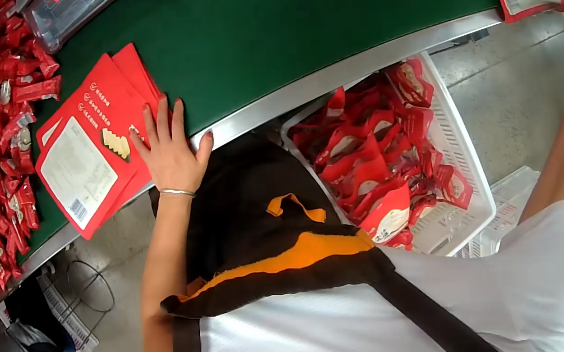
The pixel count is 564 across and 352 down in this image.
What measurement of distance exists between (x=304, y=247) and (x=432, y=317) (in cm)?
14.3

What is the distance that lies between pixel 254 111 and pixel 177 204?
0.191 m

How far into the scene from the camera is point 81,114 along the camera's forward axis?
41.0 centimetres

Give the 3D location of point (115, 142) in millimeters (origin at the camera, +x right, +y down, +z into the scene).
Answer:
(-299, -55, 428)

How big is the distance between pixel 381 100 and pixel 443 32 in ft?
1.425

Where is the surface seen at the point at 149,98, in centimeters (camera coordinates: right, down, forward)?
(-22.5, -12.5, 41.2)

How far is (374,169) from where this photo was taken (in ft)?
2.365

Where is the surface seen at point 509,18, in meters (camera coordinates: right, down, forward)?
(0.481, -0.350, 0.375)

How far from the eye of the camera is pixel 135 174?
1.442 feet

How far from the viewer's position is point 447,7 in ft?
1.457

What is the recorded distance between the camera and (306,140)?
2.458 feet

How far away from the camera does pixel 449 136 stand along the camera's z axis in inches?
30.69

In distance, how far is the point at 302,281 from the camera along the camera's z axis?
0.226m

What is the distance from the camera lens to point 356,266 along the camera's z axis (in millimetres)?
225

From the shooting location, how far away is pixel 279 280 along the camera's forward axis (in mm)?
239

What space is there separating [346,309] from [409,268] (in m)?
0.062

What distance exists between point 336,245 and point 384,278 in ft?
0.206

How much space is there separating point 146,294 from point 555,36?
89.43 inches
